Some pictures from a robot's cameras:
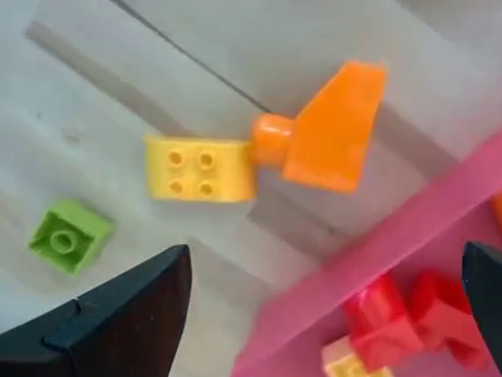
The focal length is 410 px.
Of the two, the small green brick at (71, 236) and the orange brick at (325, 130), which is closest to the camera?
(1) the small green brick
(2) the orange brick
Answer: 2
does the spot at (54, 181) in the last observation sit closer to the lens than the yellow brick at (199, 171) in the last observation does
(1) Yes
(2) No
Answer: 2
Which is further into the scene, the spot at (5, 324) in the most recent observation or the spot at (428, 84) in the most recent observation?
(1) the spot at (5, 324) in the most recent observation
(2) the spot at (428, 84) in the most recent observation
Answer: 1
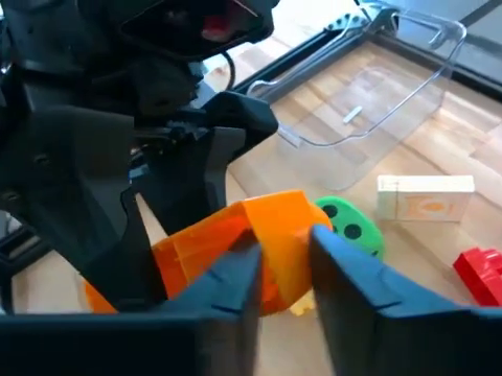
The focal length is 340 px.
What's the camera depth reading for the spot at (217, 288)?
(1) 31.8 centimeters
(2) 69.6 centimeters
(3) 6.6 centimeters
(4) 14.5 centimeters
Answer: 3
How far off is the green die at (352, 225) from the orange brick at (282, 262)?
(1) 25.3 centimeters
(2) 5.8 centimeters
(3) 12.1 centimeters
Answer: 1
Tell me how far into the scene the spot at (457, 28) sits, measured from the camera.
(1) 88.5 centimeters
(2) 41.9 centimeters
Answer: 2
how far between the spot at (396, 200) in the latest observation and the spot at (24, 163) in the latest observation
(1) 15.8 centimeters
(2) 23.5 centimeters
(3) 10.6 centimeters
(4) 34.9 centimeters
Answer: 4
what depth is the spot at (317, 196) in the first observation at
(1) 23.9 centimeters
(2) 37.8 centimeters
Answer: 1
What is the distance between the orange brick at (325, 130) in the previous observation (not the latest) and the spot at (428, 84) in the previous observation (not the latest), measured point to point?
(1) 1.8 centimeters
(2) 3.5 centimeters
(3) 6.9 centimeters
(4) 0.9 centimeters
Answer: 3
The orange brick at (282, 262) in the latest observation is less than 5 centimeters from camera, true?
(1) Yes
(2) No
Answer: 2
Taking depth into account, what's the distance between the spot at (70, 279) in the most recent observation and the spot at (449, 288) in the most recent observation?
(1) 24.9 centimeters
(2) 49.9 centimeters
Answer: 2
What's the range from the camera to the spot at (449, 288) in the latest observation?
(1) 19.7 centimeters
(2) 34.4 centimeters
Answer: 2
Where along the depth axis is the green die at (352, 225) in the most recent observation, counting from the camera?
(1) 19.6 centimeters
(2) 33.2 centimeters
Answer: 2
